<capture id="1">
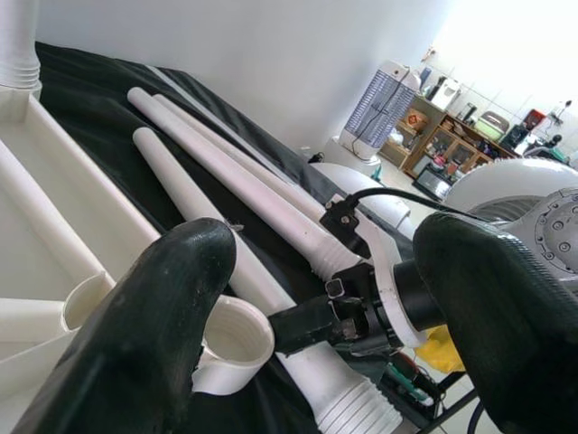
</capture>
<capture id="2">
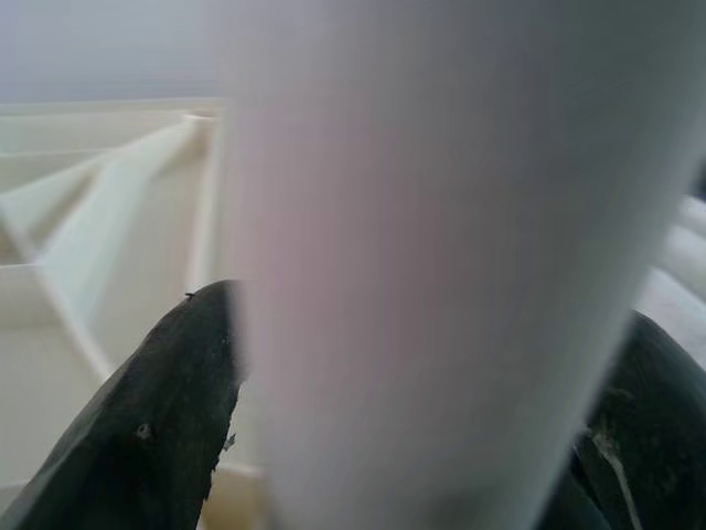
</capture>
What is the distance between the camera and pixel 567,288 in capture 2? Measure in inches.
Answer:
2.5 inches
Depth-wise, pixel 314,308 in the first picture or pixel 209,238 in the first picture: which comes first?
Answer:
Pixel 209,238 in the first picture
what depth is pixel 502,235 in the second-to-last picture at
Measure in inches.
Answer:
3.0 inches
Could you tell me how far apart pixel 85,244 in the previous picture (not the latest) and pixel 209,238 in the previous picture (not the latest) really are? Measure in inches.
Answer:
6.6 inches
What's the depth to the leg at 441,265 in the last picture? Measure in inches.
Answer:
2.3 inches
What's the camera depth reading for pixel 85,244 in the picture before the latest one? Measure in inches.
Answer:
8.6 inches
